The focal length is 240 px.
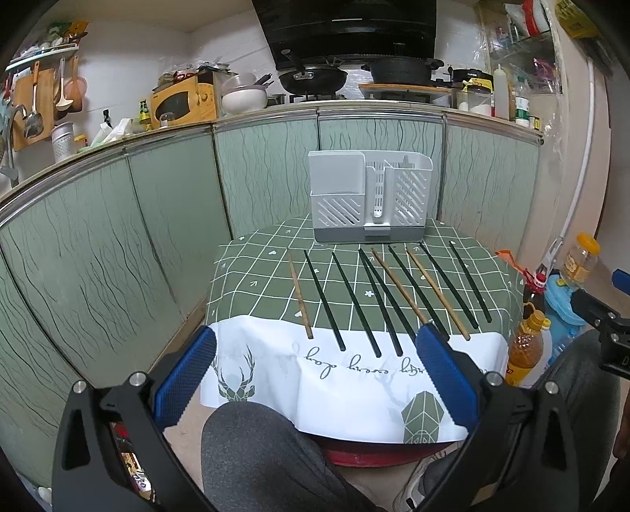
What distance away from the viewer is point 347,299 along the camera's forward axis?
0.361 metres

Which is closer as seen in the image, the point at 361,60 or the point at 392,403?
the point at 392,403

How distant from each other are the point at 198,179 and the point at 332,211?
653mm

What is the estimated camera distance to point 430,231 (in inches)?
21.16

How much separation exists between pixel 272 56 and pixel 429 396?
1.657m

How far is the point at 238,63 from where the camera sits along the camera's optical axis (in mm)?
1104

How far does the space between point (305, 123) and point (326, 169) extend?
1.502 ft

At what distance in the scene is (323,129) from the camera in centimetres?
76.5

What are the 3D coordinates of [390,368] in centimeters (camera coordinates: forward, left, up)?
(25.3, -8.9, -12.4)

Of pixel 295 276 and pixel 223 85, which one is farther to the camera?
pixel 223 85

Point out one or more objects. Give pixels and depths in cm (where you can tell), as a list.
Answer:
- white slotted utensil holder (368,197): 44.7 cm
- oil bottle (526,347)
- green checked tablecloth (252,276): 42.1 cm

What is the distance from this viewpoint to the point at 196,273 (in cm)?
88.2

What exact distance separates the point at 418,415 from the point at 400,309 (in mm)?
159

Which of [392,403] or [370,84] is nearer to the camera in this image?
[392,403]

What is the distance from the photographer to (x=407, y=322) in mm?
308

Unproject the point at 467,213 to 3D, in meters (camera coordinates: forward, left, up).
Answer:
(0.773, -0.579, 0.184)

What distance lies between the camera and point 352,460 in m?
0.271

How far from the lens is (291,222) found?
1.995ft
